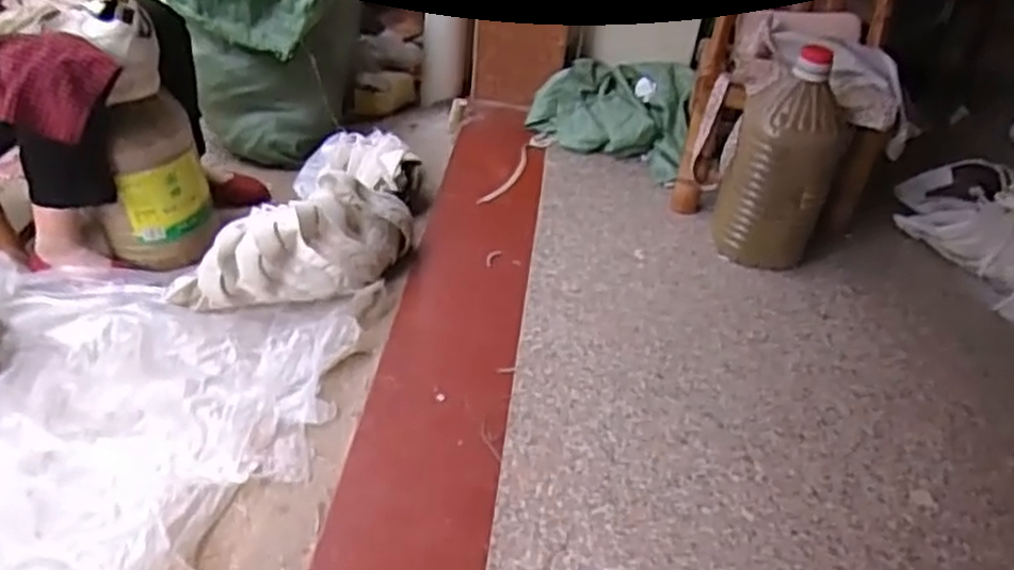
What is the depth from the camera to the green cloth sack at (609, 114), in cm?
190.9
